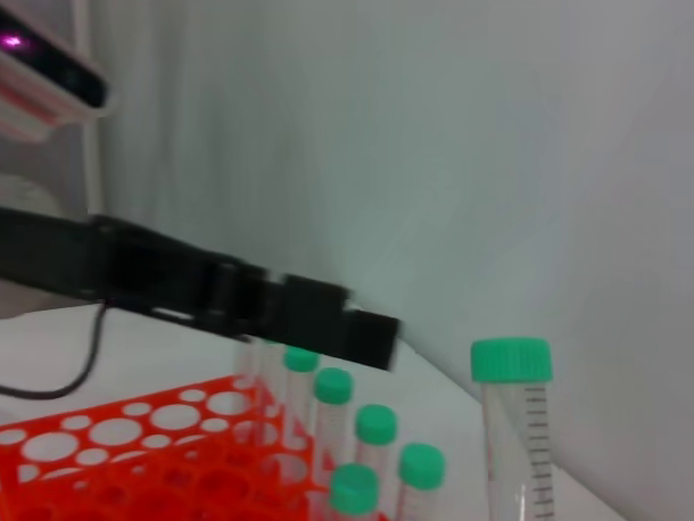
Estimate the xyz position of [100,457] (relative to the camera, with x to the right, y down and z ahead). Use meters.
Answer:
(-0.148, 0.119, 0.417)

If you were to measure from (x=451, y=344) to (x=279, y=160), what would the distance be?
0.36 meters

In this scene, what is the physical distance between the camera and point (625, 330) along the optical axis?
46.9 cm

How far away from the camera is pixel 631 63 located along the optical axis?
1.438 feet

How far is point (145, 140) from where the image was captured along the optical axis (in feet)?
4.16

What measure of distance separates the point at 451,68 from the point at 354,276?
0.27 metres

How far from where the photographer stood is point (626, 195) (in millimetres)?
453

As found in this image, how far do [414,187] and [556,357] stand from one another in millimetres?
209

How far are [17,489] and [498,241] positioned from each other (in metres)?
0.38

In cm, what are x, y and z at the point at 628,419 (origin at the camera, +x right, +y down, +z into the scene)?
(19.4, 10.9, 47.7)

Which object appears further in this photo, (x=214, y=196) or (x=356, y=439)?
(x=214, y=196)

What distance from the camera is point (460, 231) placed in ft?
1.97

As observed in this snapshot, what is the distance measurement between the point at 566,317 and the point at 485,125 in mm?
165

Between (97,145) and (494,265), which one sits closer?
(494,265)

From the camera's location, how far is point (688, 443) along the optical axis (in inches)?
17.35

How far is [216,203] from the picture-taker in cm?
104.9

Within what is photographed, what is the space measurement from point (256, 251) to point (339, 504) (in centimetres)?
69.3

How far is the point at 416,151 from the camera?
635 mm

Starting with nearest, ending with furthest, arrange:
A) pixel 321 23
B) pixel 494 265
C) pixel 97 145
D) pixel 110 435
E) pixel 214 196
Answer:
pixel 110 435
pixel 494 265
pixel 321 23
pixel 214 196
pixel 97 145

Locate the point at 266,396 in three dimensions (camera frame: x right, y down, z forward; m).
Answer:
(-0.052, 0.089, 0.451)

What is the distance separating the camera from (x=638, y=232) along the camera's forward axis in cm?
44.9

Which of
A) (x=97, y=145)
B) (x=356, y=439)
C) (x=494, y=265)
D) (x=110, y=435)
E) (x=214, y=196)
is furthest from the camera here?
(x=97, y=145)
